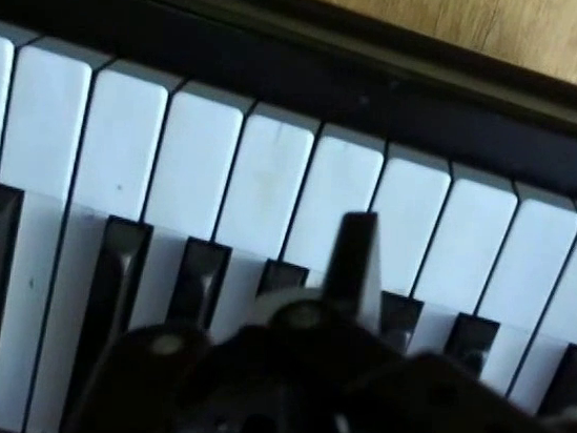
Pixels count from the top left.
Query: So how far away from us is point (498, 217) in this picture?
Result: 252mm.
Query: Give an estimate of the distance between point (34, 260) and point (440, 127).
Result: 145mm.
Query: What's the camera depth reading for point (305, 114)?
Result: 266mm.
Query: What's the camera depth reading for point (440, 127)?
Result: 260mm.
Query: camera to point (286, 203) distance pls
Result: 262mm.
Query: How far does the camera sit from point (75, 209)?
Result: 275mm.
